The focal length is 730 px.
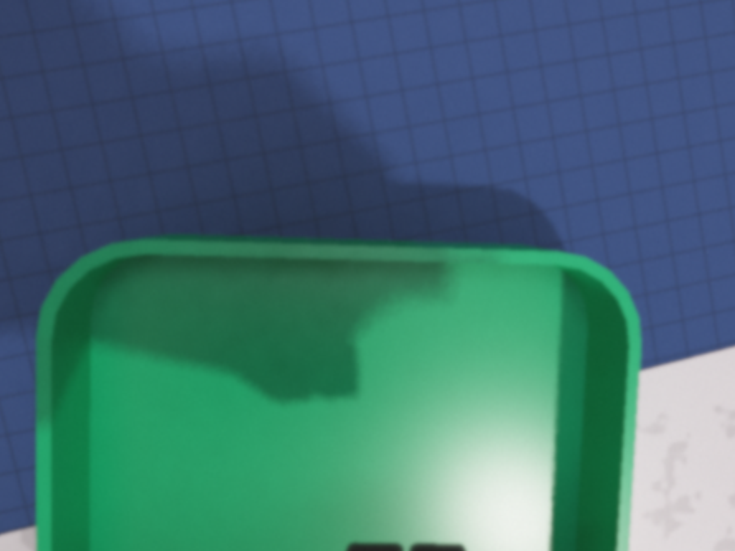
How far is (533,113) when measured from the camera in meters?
0.17

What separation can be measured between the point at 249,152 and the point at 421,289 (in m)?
0.05

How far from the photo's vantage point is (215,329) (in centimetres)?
16.2

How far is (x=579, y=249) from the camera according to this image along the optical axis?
0.17m

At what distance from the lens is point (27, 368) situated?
16.4 centimetres

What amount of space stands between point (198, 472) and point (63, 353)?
0.04m

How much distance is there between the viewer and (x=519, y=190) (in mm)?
167

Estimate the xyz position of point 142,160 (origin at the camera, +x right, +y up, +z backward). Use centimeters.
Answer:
(-4.8, 2.5, -16.1)

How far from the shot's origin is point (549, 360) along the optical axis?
0.17m

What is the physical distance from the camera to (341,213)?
0.541 ft

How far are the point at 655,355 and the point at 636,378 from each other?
32mm

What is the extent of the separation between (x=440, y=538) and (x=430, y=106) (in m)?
0.10

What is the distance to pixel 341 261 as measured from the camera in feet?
0.53

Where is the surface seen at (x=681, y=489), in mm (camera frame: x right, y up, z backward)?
(78, -53, -176)

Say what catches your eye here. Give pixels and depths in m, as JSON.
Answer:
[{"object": "tray", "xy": [327, 437], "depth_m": 0.166}]
